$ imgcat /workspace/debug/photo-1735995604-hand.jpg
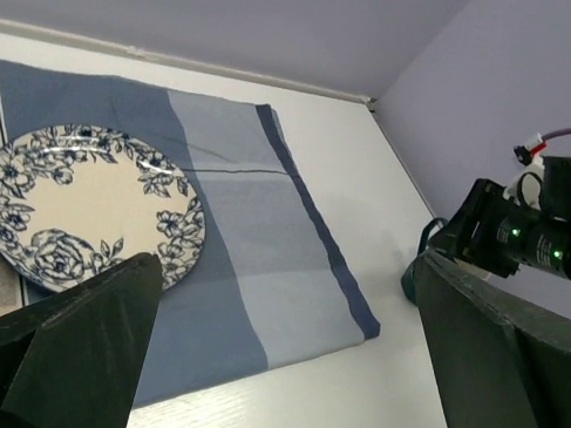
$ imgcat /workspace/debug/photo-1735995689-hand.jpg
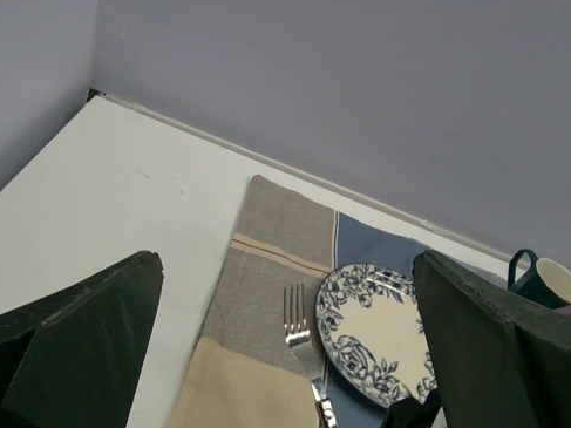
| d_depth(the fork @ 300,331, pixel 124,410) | 41.4 cm |
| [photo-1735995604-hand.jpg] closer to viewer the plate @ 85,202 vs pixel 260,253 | the plate @ 85,202 |
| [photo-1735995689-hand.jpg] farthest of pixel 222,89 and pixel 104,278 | pixel 222,89 |
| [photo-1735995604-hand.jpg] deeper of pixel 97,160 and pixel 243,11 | pixel 243,11 |
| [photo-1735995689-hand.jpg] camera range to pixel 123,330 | 12.2 cm |
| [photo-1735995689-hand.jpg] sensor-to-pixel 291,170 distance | 76.8 cm |
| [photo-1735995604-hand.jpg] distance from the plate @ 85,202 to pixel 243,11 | 38.8 cm |
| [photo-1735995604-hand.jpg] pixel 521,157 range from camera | 52.2 cm |
